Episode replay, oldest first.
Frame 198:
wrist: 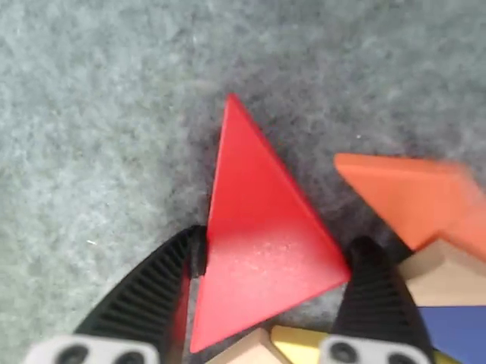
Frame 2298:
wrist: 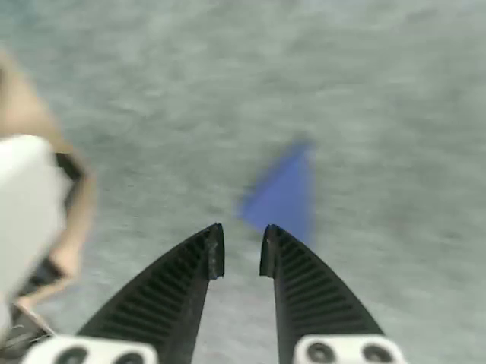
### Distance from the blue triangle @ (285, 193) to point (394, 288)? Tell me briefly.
10.2 centimetres or so.

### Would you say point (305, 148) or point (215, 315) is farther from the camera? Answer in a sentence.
It would be point (215, 315).

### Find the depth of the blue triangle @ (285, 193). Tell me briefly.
Roughly 18.2 centimetres.

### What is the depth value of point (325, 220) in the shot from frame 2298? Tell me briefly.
About 19.2 centimetres from the camera.

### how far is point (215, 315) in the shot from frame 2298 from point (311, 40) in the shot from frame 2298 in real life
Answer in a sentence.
They're about 17.2 centimetres apart.

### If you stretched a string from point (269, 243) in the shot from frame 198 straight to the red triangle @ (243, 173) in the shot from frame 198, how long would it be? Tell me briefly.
Roughly 2.6 centimetres.

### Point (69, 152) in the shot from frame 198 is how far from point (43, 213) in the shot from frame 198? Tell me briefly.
Roughly 3.4 centimetres in a straight line.

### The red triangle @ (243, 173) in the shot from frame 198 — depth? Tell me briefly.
Roughly 11.1 centimetres.

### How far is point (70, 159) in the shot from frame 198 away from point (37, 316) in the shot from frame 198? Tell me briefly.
Roughly 9.2 centimetres in a straight line.

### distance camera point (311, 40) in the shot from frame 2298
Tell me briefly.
Approximately 14.6 centimetres.

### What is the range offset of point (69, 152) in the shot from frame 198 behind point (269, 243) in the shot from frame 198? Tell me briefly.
Close to 2.0 centimetres.

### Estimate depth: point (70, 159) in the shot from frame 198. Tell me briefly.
About 13.8 centimetres from the camera.

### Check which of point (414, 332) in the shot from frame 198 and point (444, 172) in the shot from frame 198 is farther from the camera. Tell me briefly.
Point (444, 172) in the shot from frame 198, I'd say.

